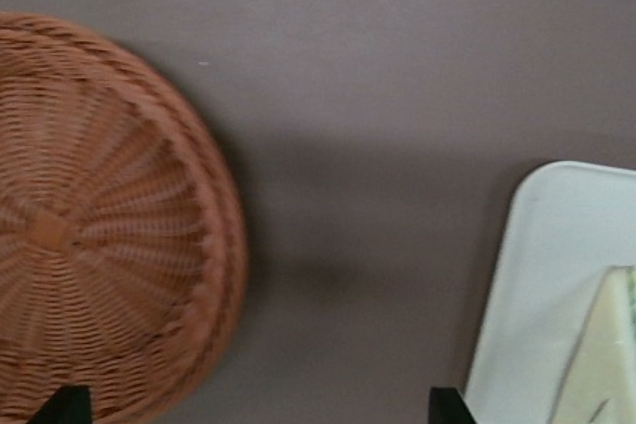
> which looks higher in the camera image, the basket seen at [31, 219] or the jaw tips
The basket seen at [31, 219] is higher in the camera image.
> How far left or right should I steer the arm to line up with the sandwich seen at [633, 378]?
0.222m right or so.
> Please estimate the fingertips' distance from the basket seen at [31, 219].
0.318m, roughly.
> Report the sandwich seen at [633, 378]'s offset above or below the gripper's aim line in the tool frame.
Move 0.087m down.
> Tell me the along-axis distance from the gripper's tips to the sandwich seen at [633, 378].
Looks like 0.188m.
